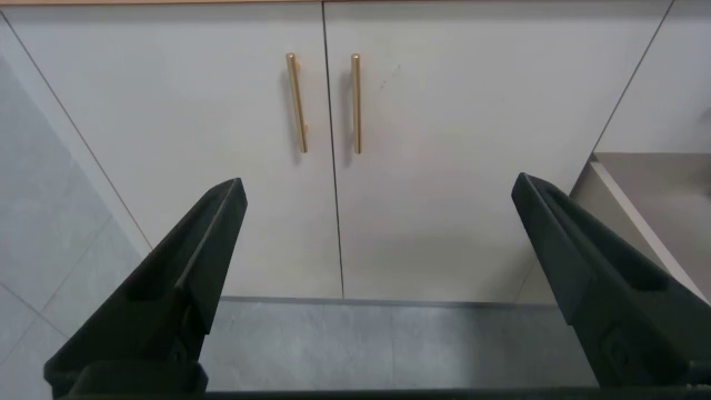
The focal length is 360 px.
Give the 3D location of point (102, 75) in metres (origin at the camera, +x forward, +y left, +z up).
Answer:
(0.463, 0.319, 0.164)

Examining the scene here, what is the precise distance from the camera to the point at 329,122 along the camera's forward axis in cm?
50.6

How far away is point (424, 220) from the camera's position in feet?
2.119

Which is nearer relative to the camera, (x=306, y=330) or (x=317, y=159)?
(x=317, y=159)

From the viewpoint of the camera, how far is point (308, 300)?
0.918m

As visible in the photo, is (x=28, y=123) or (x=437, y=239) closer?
(x=28, y=123)

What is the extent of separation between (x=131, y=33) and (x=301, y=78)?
7.95 inches

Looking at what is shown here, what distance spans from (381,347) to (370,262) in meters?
0.240

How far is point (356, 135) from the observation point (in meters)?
0.502

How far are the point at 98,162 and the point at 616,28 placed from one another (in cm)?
72.7

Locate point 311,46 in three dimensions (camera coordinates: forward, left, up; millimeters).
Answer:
(431, 48, 186)

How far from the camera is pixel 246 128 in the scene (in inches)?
20.26

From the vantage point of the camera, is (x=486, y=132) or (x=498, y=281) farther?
(x=498, y=281)

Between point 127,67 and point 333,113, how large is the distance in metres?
0.265

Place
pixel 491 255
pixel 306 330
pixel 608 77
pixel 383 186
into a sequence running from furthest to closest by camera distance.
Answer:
pixel 306 330 → pixel 491 255 → pixel 383 186 → pixel 608 77

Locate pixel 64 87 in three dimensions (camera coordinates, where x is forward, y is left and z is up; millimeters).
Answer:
(477, 378, 152)

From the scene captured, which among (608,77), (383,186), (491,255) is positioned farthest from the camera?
(491,255)

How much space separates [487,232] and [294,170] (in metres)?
0.366

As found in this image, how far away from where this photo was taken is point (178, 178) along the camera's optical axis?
582 millimetres

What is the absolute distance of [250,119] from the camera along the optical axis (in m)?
0.506

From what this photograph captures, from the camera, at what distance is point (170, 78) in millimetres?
464

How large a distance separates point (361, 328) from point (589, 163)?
589 mm

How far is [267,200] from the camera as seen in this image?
0.614 meters
